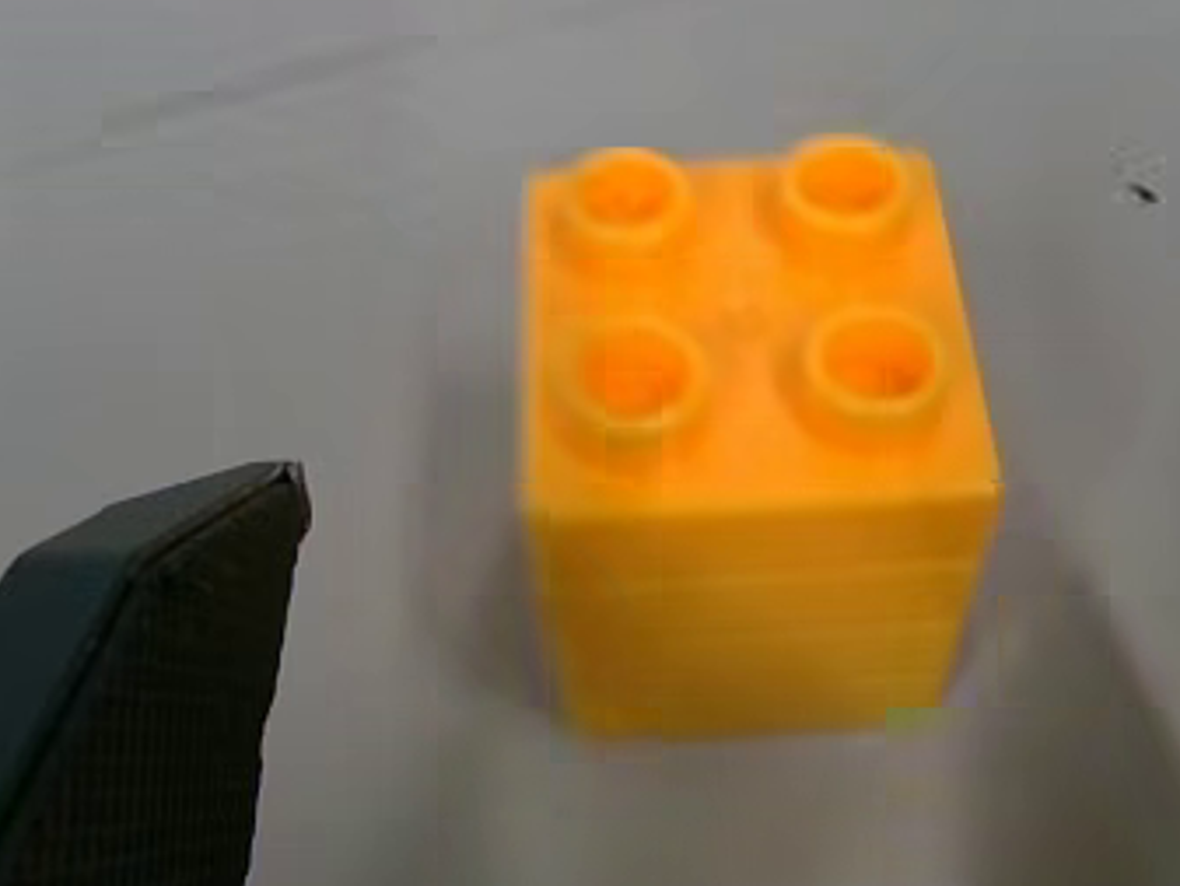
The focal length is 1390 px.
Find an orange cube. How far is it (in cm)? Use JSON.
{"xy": [754, 439], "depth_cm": 10.1}
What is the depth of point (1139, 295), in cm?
15.4
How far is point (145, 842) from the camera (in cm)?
6.9
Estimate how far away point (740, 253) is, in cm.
11.2
